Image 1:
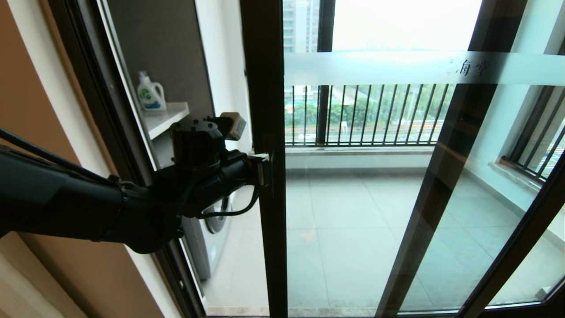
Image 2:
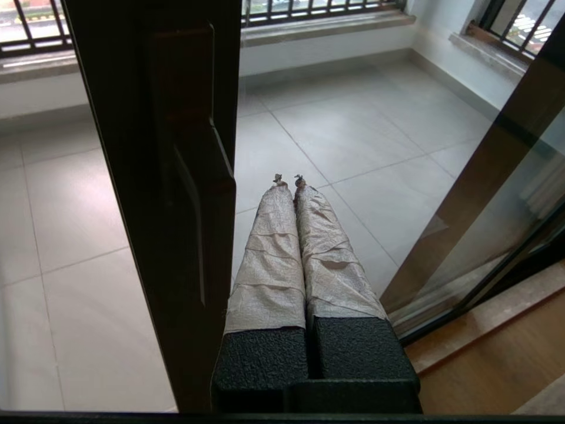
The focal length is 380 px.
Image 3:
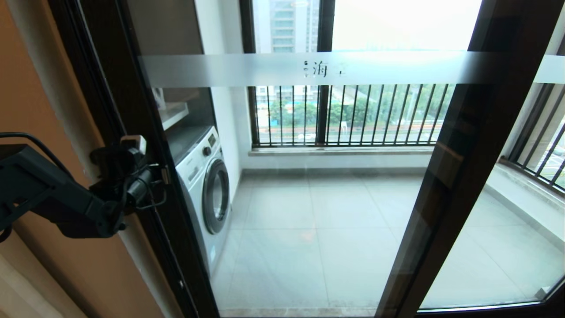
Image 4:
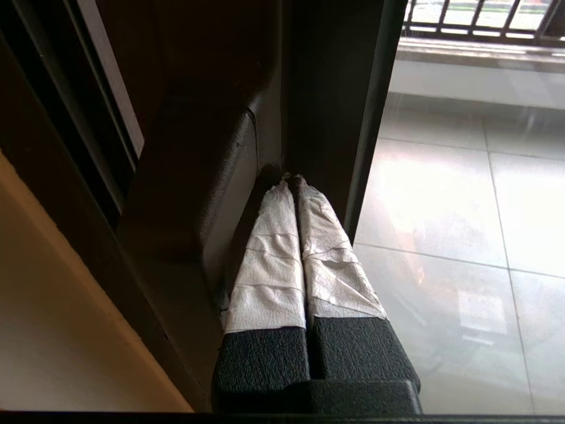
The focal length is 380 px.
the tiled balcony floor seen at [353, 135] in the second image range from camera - 203 cm.
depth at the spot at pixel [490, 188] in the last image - 154 cm.
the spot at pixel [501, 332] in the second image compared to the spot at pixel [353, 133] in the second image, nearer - The spot at pixel [501, 332] in the second image.
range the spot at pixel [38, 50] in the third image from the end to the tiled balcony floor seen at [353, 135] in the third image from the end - 158 cm.
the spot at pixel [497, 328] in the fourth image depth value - 119 cm.
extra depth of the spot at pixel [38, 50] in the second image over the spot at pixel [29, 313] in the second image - 55 cm.
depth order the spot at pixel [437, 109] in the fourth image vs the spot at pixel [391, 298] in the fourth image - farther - The spot at pixel [437, 109] in the fourth image.
